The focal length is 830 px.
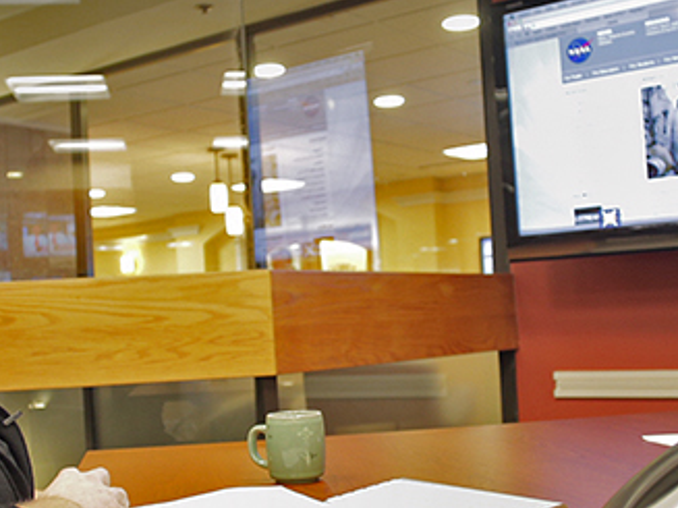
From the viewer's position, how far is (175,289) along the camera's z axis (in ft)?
6.76

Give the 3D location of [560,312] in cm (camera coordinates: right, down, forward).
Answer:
(77, 21, 291)

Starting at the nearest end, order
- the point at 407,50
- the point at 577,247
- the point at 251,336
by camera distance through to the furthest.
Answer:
the point at 251,336, the point at 577,247, the point at 407,50

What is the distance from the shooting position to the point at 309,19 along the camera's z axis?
2.97 m

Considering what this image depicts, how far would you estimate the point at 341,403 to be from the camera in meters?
2.73

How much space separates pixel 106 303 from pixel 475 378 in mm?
1452

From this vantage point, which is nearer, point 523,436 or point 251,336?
point 523,436

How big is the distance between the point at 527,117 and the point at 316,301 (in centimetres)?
96

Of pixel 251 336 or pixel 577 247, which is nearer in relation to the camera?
pixel 251 336

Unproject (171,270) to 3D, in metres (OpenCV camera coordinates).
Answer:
(-0.45, 0.05, 2.21)

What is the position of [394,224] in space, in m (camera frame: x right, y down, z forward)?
(0.20, -0.10, 3.06)

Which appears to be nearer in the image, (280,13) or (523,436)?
(523,436)

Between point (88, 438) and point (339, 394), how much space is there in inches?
32.7

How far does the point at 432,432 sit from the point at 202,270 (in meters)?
0.90

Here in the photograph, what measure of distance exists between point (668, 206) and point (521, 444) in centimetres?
135

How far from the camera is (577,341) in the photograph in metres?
2.87

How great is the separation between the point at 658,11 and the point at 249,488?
78.5 inches

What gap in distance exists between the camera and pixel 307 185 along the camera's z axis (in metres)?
2.88

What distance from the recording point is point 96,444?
7.53 ft

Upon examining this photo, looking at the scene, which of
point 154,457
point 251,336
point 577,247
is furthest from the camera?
point 577,247

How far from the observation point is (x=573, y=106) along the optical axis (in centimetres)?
257

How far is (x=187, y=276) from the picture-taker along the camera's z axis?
2072 millimetres

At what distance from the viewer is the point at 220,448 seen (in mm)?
1463
